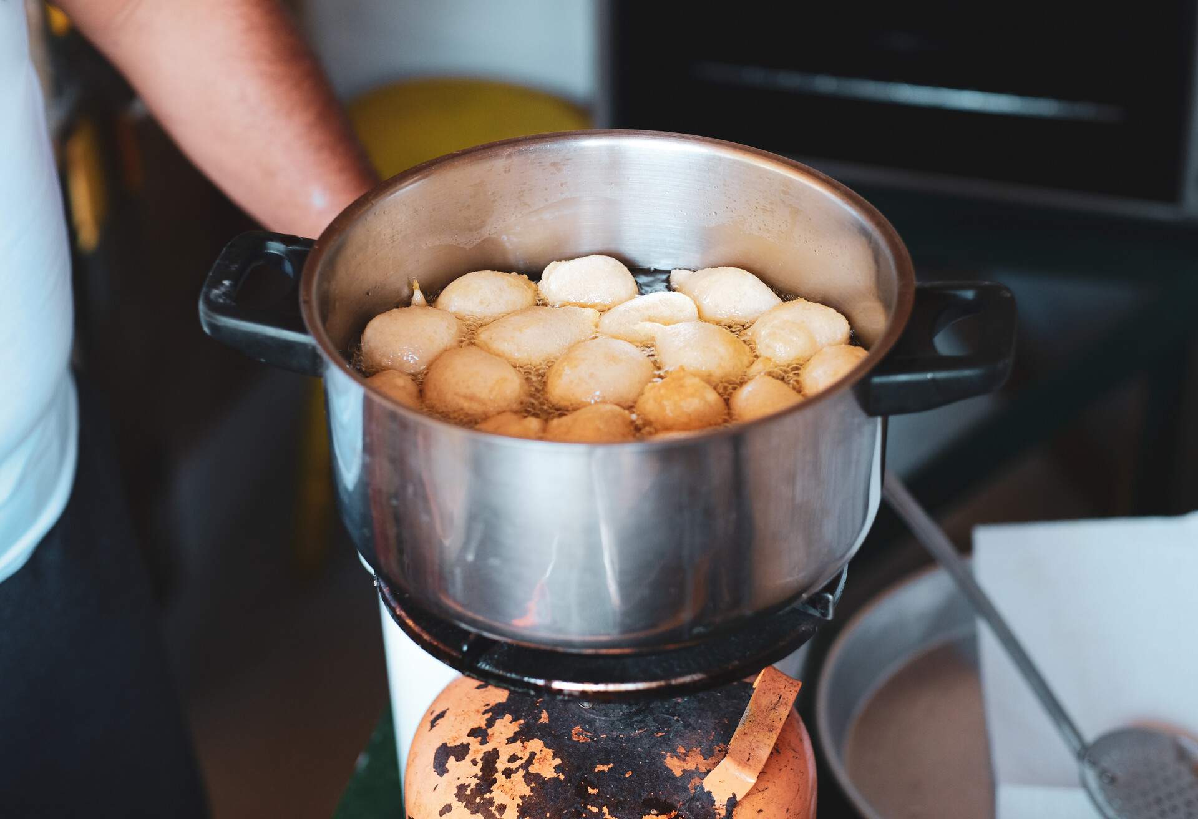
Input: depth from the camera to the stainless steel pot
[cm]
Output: Approx. 58.9 centimeters.
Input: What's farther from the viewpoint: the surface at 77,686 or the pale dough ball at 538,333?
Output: The surface at 77,686.
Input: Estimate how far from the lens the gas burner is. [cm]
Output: Approx. 65.7 centimeters.
